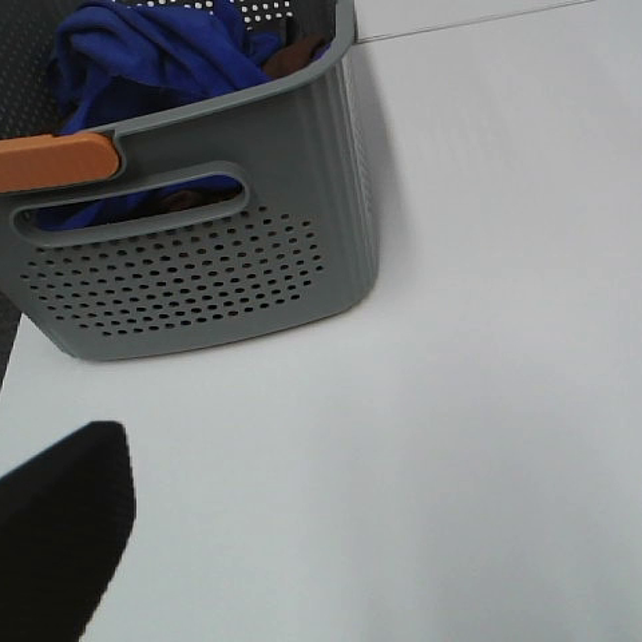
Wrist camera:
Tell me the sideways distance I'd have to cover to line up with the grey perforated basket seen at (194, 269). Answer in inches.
left: 4.4
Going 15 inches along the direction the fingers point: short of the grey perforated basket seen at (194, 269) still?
No
